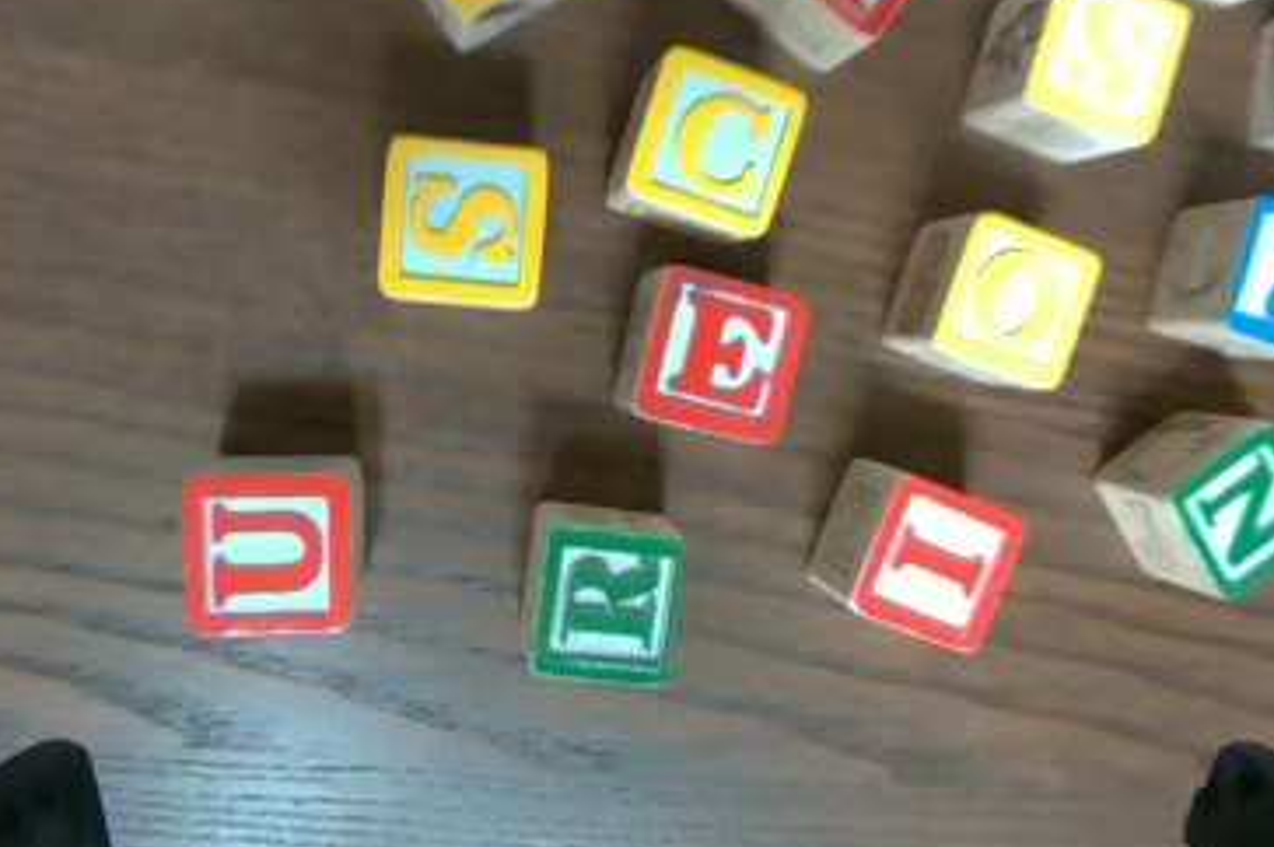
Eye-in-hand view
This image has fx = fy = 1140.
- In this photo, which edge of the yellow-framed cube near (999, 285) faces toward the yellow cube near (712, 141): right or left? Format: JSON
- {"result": "left"}
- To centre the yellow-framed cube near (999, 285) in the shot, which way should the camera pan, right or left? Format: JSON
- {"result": "right"}
